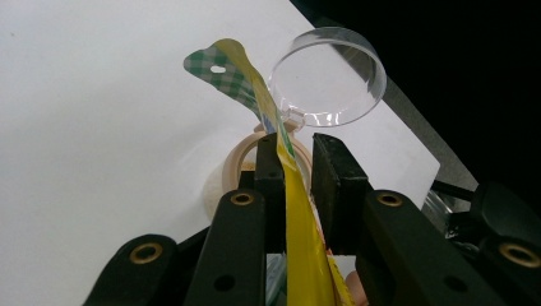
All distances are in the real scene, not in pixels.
<question>How far off is the spot at pixel (93,75) from the spot at pixel (151,137)? Answer in a sentence.</question>
<answer>The 3D distance between the spot at pixel (151,137) and the spot at pixel (93,75) comes to 8.1 centimetres.</answer>
<question>How far is the spot at pixel (200,115) from where the picture was taken? Answer in a sentence.</question>
<answer>The camera is separated from the spot at pixel (200,115) by 30.3 centimetres.</answer>
<question>Find the distance between the spot at pixel (263,152) and the camera. Answer in a sentence.</question>
<answer>The depth of the spot at pixel (263,152) is 10.2 centimetres.</answer>
